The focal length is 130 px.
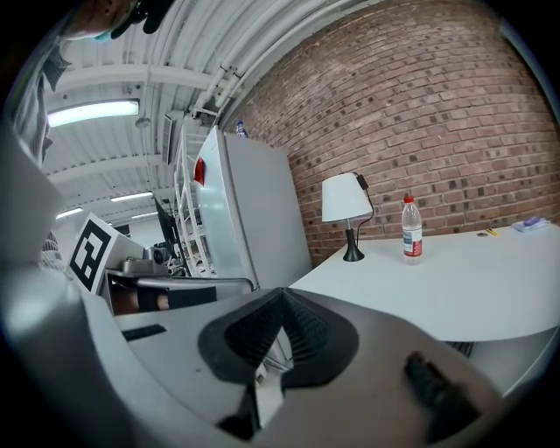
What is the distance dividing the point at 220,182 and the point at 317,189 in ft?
2.155

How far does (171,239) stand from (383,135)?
111.87 inches

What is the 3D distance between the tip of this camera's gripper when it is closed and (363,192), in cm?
52.4

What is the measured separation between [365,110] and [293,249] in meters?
1.016

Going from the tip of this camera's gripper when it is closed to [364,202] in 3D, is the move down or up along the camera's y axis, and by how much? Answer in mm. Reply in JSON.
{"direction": "up", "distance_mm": 126}

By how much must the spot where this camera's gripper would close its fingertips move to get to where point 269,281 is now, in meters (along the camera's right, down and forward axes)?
(-0.066, 0.276, 0.586)

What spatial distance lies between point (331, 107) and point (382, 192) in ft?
2.225

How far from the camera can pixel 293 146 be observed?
1.000 metres

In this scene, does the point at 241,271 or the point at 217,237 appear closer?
the point at 241,271

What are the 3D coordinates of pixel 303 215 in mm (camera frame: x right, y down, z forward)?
(169, -49, 1066)

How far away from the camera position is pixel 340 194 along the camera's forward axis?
481mm

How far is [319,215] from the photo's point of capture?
966mm

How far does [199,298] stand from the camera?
0.297 feet

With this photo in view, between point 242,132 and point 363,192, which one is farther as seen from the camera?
point 242,132

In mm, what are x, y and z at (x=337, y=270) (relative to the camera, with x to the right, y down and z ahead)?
(222, 199, 497)

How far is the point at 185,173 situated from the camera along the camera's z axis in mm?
929

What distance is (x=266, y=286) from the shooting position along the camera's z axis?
0.671 m

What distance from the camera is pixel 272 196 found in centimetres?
80.6

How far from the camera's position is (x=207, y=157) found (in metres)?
0.653

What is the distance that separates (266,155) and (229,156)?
279mm

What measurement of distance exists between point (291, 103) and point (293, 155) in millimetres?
477

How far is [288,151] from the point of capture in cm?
104.4

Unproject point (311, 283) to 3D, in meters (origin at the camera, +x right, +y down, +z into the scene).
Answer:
(0.105, 0.228, 0.454)

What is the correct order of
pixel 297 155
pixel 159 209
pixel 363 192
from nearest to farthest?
pixel 363 192 → pixel 297 155 → pixel 159 209

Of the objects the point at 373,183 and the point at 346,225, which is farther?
the point at 346,225

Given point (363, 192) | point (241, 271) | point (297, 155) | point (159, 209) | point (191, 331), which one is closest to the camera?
point (191, 331)

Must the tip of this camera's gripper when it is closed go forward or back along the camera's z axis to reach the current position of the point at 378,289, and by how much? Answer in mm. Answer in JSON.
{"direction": "forward", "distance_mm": 204}
